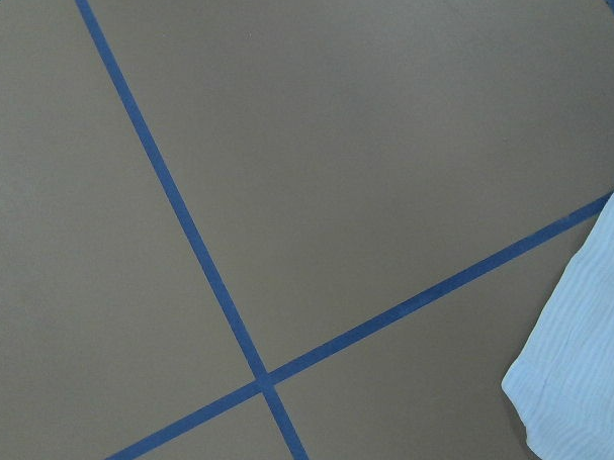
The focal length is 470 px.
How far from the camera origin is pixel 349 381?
1.161 feet

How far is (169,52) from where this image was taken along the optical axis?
40.1cm

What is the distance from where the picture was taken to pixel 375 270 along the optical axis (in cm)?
36.7

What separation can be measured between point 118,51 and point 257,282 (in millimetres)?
232

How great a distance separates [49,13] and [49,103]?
84 millimetres

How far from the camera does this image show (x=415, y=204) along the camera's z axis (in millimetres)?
375

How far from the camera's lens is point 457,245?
369mm

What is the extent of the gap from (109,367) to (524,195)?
13.78 inches

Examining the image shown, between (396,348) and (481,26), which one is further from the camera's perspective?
(481,26)

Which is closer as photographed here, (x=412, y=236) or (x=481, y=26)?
(x=412, y=236)

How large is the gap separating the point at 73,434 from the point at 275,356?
6.44 inches

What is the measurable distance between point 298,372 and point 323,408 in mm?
32

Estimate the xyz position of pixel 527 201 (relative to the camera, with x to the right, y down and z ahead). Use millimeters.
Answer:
(174, -22, 373)

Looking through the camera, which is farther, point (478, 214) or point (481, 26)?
point (481, 26)

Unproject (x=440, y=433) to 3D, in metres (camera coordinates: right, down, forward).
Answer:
(0.099, 0.150, 0.346)

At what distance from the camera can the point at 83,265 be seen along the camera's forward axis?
0.372 metres

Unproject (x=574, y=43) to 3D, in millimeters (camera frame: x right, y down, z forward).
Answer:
(222, -155, 394)

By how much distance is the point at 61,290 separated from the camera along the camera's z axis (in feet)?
1.210

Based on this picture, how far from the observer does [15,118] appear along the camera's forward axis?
39.3 cm

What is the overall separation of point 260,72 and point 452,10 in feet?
0.561

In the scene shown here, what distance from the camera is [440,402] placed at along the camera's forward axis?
350 millimetres
